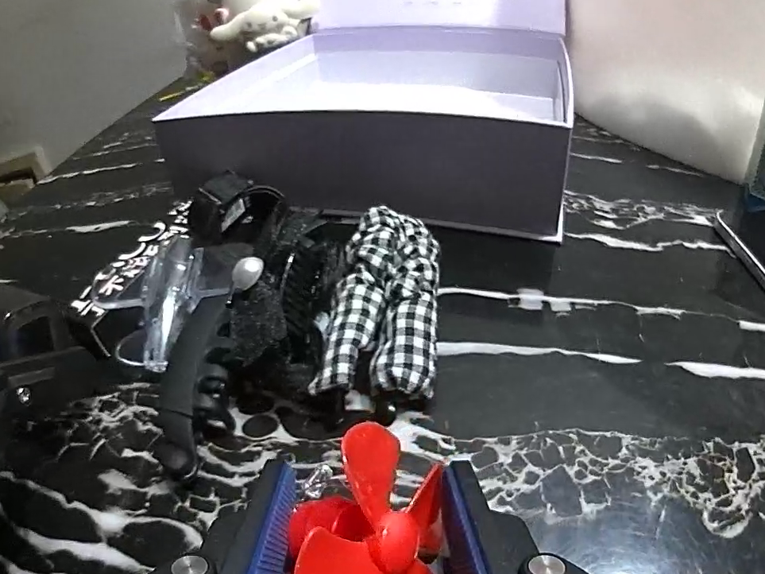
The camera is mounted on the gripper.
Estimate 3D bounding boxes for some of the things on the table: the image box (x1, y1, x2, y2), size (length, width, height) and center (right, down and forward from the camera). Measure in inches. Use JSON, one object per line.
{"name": "black and white checkered scrunchie", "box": [309, 207, 439, 398], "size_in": [3.2, 1.4, 1.2], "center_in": [0.1, 0.2, 6.8]}

